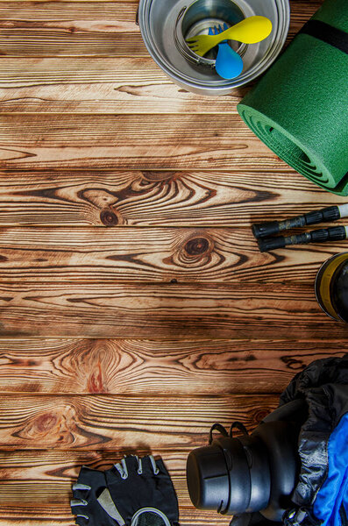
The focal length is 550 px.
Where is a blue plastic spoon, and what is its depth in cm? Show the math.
Location: (227, 59)
Endpoints: (216, 27), (233, 78)
Span in the image = √((233 − 216)² + (78 − 27)²) = 54 px
Physical span ≈ 7.9 cm
Distance = focal length × physical span ÷ span in the image = 550 × 7.9 ÷ 54 = 80.5 cm
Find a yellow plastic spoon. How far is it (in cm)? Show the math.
Location: (233, 33)
Endpoints: (188, 46), (271, 24)
Span in the image = √((271 − 188)² + (46 − 24)²) = 86 px
Physical span ≈ 12.3 cm
Distance = focal length × physical span ÷ span in the image = 550 × 12.3 ÷ 86 = 78.7 cm
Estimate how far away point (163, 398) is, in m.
0.90
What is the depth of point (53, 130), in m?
0.93
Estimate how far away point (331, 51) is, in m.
0.74
